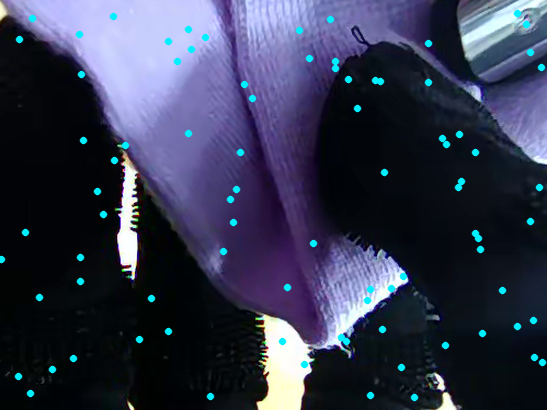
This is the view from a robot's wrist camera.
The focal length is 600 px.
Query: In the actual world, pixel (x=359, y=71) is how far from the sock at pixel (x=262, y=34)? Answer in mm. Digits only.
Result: 15
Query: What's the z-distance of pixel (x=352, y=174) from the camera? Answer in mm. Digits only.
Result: 80
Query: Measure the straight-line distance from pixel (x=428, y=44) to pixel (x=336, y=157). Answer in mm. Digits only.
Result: 28
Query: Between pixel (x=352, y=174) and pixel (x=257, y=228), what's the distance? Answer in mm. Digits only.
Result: 19
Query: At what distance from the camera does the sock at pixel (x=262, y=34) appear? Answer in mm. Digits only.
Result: 85
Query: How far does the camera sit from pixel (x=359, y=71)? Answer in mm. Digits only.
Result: 83
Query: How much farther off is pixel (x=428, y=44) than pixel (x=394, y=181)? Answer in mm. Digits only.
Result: 25
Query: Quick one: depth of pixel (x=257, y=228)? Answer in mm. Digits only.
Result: 92
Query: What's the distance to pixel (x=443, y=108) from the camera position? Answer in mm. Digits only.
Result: 75
